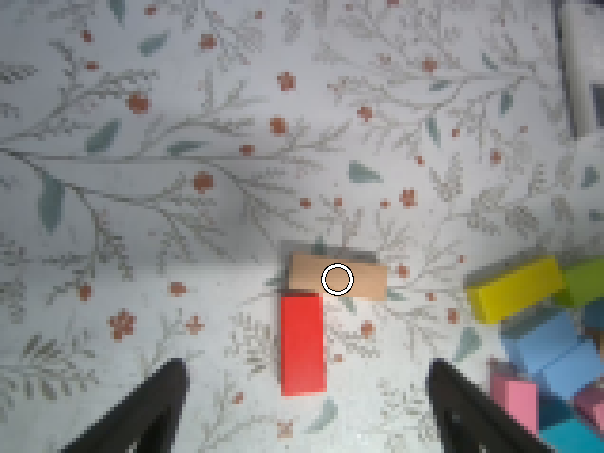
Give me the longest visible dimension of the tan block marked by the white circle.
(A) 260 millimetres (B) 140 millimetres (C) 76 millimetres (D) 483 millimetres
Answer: (C)
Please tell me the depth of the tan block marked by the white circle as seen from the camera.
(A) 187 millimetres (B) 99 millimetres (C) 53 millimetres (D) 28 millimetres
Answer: (A)
